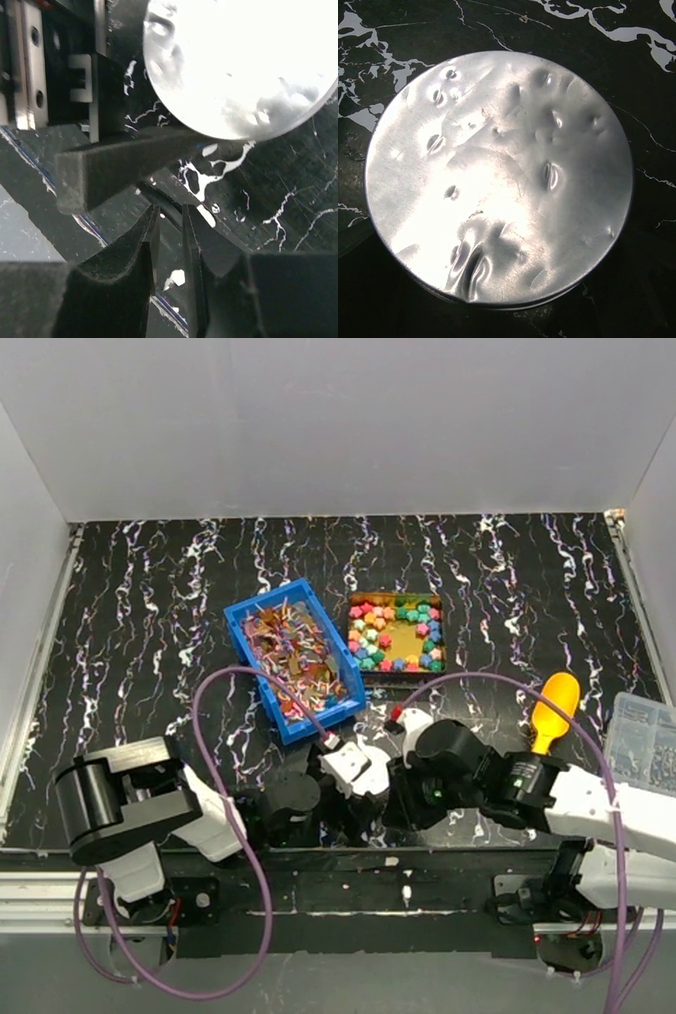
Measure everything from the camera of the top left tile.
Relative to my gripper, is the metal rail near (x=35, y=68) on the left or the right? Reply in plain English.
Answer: Horizontally, the metal rail near (x=35, y=68) is offset from the gripper to the left.
